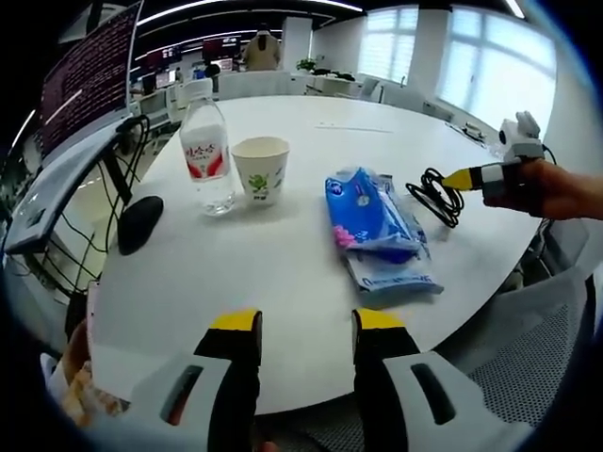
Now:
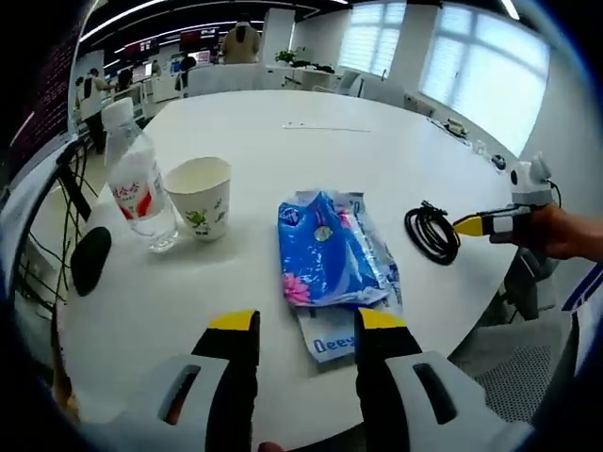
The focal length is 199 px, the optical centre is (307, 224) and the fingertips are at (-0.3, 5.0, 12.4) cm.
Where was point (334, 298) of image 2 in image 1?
[377, 243]
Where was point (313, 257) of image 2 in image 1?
[356, 217]
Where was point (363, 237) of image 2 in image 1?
[394, 208]
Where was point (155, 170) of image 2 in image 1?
[227, 139]
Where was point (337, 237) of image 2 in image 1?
[375, 203]
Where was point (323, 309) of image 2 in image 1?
[367, 255]
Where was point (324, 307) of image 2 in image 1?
[369, 252]
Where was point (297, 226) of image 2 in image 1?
[341, 195]
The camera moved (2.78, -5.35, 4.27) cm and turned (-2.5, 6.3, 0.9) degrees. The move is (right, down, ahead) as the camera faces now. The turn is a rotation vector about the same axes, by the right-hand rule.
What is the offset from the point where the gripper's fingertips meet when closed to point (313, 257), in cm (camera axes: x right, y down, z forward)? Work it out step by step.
Match in image 1: (356, 217)
Lens distortion: small
Corrected for the turn = (356, 217) rotated by (2.5, -6.3, -0.9) degrees = (333, 208)
Disparity in y = 208 - 257 = -49 px
Pixels from centre = 208 - 224 = -16 px
Depth = (focal length * move down - pixels from centre * move ahead) / disparity = (199 * (-5.35) - (-16) * 4.27) / (-49) = (-1064.65 - (-68.32)) / (-49) = -996.33 / (-49) = 20.3 cm
Right of the camera = (x - centre x) * depth / focal length = (313 - 307) * 20.3 / 199 = 0.6 cm
Down from the camera = (y - centre y) * depth / focal length = (257 - 224) * 20.3 / 199 = 3.4 cm
Offset = (right, down, depth) - fingertips = (0.6, 3.4, 20.3) - (-0.3, 5.0, 12.4) = (0.9, -1.6, 7.9) cm
Between the fingers? no
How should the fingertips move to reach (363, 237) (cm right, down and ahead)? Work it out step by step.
Match in image 1: (394, 208)
Lens distortion: small
Corrected for the turn = (394, 208) rotated by (2.5, -6.3, -0.9) degrees = (369, 199)
Disparity in y = 199 - 237 = -38 px
Pixels from centre = 199 - 224 = -25 px
Depth = (focal length * move down - pixels from centre * move ahead) / disparity = (199 * (-5.35) - (-25) * 4.27) / (-38) = (-1064.65 - (-106.75)) / (-38) = -957.9 / (-38) = 25.2 cm
Right of the camera ≈ 7.3 cm
Down from the camera ≈ 1.7 cm
Offset = (right, down, depth) - fingertips = (7.3, 1.7, 25.2) - (-0.3, 5.0, 12.4) = (7.6, -3.3, 12.8) cm
Between the fingers? no
